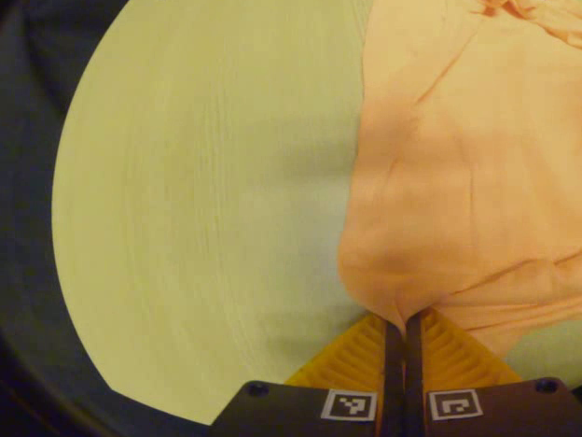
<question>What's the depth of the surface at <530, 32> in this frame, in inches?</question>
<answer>6.1 inches from the camera.</answer>
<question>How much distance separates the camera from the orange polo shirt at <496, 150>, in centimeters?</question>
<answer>16.4 centimeters from the camera.</answer>
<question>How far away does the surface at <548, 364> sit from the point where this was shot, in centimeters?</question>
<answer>It's 13.0 centimeters away.</answer>
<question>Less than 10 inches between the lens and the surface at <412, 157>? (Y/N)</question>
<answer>Y.</answer>
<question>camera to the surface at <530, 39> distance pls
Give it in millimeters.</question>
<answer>156 millimeters.</answer>
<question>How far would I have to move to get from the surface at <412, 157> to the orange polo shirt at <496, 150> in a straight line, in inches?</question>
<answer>Looks like 2.4 inches.</answer>
